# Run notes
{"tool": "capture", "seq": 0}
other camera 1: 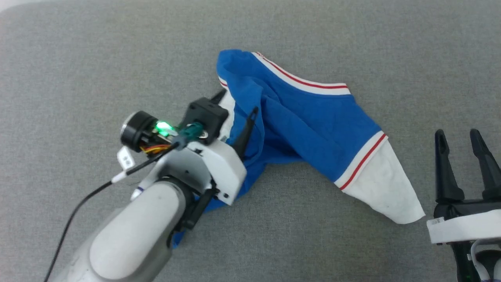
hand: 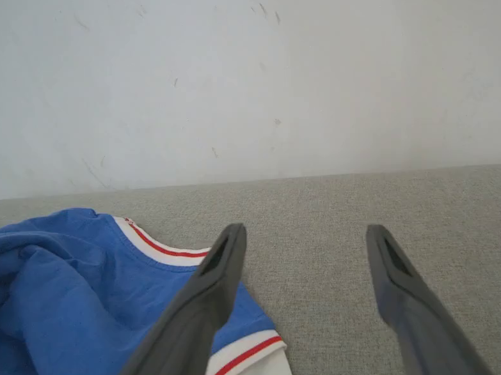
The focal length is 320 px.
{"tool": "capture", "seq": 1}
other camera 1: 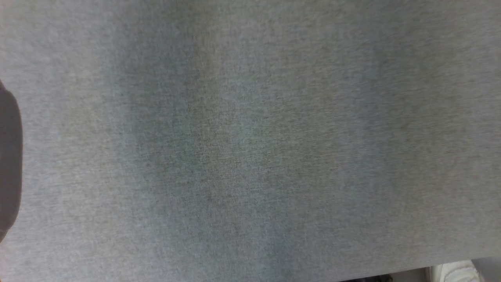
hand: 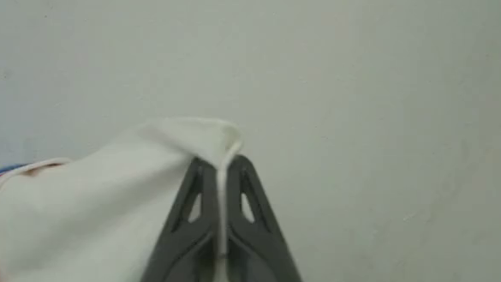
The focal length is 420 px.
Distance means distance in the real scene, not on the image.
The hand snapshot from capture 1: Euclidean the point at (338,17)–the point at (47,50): 14.8 centimetres.
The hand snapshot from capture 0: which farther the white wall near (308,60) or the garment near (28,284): The white wall.
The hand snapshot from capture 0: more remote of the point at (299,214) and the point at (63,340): The point at (299,214).
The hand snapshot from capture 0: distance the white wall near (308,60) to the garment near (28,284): 40.6 centimetres.
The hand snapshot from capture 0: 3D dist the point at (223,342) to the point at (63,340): 9.6 centimetres.
